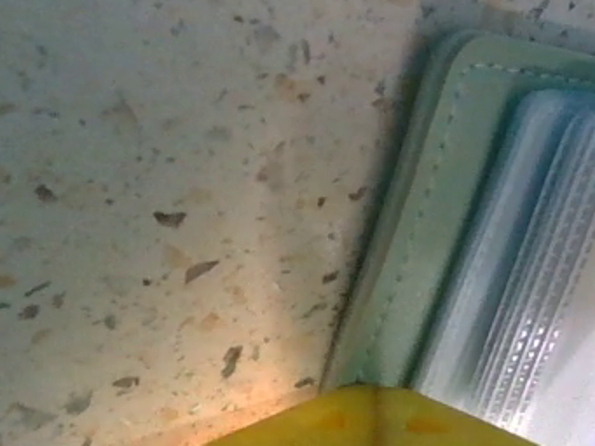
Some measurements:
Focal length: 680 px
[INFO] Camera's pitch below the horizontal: 49 deg
